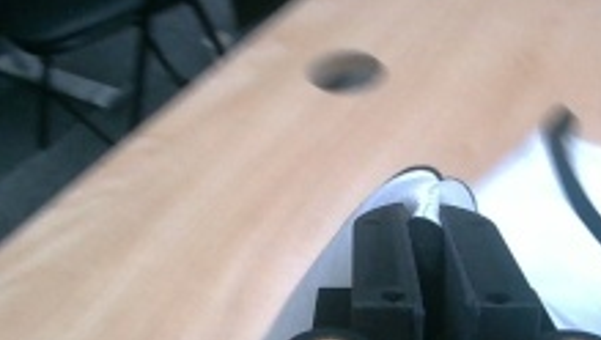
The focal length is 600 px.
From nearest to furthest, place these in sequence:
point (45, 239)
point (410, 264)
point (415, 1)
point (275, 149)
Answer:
point (410, 264) < point (45, 239) < point (275, 149) < point (415, 1)

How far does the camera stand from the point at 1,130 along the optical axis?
167.1 centimetres

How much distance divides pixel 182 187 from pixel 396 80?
0.151 meters

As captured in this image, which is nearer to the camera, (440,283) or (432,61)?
(440,283)

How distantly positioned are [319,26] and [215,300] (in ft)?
0.813

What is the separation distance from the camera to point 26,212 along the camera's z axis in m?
1.415

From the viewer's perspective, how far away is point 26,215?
1.405 meters

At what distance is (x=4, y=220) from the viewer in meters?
1.405

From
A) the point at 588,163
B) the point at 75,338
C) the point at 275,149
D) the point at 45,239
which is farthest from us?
the point at 275,149

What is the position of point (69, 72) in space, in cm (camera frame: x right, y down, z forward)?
(-65.4, -27.6, 179.8)

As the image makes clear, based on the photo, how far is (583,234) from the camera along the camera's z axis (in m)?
0.250

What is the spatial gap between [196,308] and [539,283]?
15.0 centimetres

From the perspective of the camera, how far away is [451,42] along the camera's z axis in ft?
1.343

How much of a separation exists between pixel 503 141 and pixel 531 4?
16.4 cm

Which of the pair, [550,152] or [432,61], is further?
[432,61]

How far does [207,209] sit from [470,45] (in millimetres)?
214

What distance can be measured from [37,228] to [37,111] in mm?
1521

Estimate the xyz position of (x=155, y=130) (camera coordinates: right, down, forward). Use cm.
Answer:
(-8.8, -2.4, 37.8)

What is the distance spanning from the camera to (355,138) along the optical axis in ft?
1.134

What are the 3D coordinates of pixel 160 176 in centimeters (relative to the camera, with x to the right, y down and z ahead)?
(-7.7, 0.4, 34.4)

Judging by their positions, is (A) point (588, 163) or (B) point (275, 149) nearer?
(A) point (588, 163)

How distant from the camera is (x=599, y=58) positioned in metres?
0.373

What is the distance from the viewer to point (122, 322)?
0.272m
